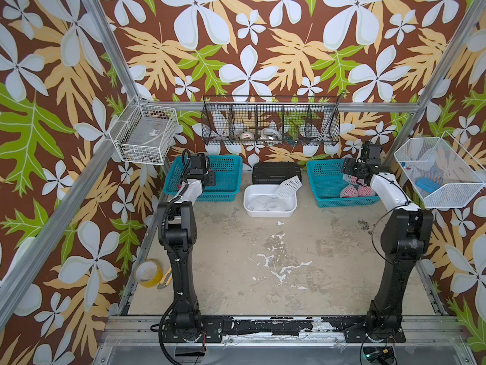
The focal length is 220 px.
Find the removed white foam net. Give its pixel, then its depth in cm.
(261, 203), 101.0 cm
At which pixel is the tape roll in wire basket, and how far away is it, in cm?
(246, 135), 98.1 cm
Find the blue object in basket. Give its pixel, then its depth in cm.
(423, 183), 80.7 cm
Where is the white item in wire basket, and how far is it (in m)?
(268, 133), 1.010 m
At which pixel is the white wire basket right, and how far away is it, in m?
(443, 173), 0.836 m
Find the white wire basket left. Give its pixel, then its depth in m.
(141, 133), 0.871 m
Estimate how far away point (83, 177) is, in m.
0.647
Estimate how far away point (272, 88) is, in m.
0.902
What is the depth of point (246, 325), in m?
0.769
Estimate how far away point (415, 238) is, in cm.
57.4
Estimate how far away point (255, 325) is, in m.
0.772
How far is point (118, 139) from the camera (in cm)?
78.1
